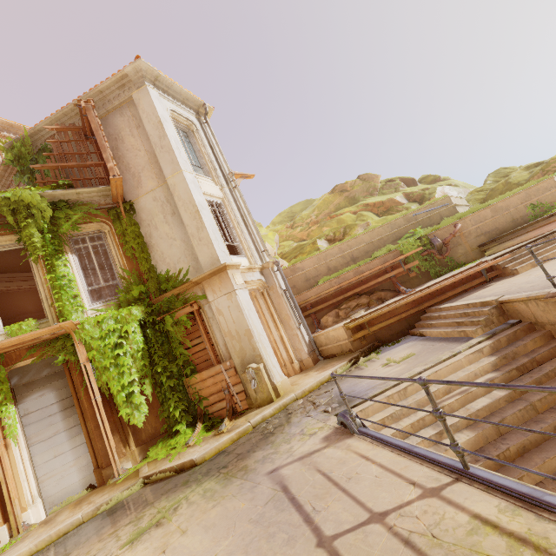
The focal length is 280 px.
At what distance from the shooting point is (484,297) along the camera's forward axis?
777 cm

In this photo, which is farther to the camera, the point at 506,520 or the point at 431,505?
the point at 431,505

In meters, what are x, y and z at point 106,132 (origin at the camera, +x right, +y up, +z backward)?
(-6.75, 5.73, -10.94)

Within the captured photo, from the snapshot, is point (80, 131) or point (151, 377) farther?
point (80, 131)

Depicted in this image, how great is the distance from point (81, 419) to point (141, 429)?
169cm

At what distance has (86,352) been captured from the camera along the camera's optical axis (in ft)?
27.4

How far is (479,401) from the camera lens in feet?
17.0

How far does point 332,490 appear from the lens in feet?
11.5

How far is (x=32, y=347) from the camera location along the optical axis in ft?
26.1

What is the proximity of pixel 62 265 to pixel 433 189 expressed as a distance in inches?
946

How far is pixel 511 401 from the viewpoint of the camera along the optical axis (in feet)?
16.4

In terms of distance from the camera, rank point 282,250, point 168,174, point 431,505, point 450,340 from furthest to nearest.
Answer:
point 282,250 > point 168,174 > point 450,340 > point 431,505

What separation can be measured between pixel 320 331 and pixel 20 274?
12751mm

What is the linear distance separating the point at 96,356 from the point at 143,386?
1.64 metres

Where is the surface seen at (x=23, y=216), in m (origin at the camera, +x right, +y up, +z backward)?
(-7.98, 1.92, -8.70)

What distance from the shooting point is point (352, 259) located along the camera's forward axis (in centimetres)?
1432

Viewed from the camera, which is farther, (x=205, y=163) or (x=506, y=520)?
(x=205, y=163)

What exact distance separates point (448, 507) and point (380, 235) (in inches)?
521

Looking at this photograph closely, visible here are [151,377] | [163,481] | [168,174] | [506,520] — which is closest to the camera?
[506,520]

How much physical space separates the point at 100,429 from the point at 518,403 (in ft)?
33.0

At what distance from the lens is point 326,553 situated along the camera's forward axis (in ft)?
8.71

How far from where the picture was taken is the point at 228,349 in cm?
893

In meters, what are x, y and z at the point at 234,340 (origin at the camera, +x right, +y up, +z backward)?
(-1.41, -2.02, -8.92)
